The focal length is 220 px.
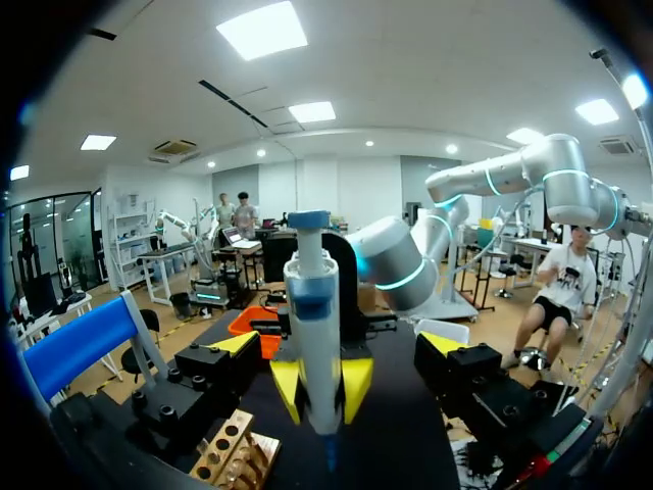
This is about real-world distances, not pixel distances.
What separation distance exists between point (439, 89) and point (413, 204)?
3.340m

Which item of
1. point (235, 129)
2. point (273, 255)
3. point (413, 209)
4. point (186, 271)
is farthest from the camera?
point (413, 209)

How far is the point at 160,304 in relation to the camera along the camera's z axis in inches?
92.04

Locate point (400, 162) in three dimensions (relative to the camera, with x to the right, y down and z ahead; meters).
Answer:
(1.608, -2.319, 4.940)

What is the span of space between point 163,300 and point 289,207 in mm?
3799

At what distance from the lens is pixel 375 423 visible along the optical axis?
0.312 meters

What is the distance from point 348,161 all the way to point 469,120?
315.1 centimetres

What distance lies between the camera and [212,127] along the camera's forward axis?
8.364ft

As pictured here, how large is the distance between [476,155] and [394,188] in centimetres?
233.4

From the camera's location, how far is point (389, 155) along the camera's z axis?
492.6cm

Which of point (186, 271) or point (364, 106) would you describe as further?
point (186, 271)

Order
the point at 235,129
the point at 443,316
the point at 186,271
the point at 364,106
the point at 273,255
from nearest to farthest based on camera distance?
the point at 443,316, the point at 273,255, the point at 364,106, the point at 235,129, the point at 186,271

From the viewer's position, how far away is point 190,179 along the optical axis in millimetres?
4666

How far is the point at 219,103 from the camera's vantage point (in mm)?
1919

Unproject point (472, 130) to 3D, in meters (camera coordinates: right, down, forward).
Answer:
(2.403, -2.202, 2.787)

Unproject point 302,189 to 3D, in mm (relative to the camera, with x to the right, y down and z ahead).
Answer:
(-871, -1685, 5343)

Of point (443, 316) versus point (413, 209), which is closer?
point (443, 316)

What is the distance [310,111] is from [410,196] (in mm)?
3420

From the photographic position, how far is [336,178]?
5.023 metres

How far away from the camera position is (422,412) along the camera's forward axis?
31.9 centimetres

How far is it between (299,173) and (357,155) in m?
1.541

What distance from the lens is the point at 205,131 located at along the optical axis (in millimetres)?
2610
